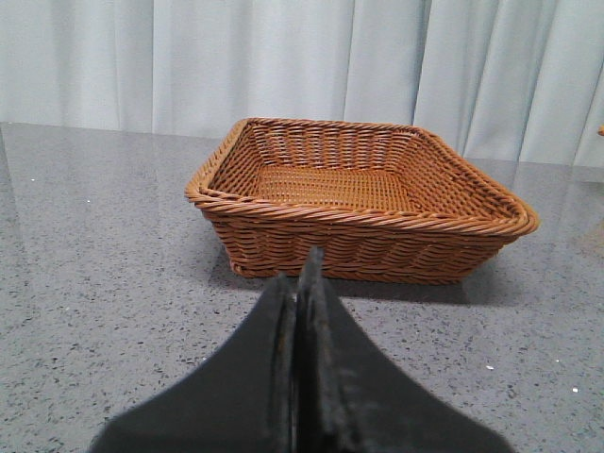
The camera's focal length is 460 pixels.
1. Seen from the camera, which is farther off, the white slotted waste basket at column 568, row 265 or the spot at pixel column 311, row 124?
white slotted waste basket not visible
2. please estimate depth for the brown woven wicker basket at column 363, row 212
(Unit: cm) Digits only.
29.5
